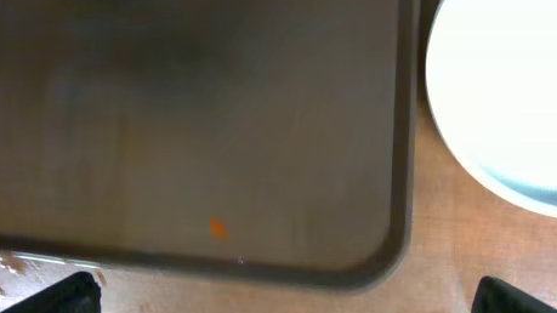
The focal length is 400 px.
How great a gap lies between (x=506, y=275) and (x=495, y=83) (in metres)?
0.13

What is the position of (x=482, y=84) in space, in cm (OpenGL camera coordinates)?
(14.0, 5.0, -26.6)

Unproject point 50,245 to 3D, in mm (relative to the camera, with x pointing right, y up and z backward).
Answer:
(-191, -74, -331)

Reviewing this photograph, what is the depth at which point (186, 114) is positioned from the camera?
12.34 inches

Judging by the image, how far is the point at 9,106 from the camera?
351 millimetres

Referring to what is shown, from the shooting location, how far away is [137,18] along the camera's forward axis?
330 millimetres

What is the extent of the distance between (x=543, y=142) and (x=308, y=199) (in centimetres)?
16.1

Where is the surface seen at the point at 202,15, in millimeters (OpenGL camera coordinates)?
(-62, 115, -318)

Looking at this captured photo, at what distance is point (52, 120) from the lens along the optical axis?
34.0 centimetres

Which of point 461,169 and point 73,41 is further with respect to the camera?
point 73,41

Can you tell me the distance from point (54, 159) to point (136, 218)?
0.09 metres

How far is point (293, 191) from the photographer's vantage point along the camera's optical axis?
290mm

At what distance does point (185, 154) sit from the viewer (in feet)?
1.02

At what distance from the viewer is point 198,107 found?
31.2 cm

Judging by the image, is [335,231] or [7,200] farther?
[7,200]

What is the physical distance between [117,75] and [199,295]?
19.1 centimetres

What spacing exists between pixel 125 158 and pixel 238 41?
0.13 meters

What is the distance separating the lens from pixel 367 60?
0.29 metres

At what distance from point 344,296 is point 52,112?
28.4 cm

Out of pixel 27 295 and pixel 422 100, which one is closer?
pixel 422 100

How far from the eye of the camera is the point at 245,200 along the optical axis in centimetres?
29.7
